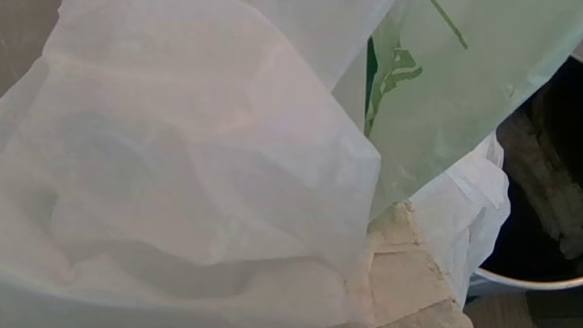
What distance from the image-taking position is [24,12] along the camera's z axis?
740 mm

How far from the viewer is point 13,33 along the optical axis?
0.728m

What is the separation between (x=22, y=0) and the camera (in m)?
0.745

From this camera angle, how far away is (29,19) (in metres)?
0.736
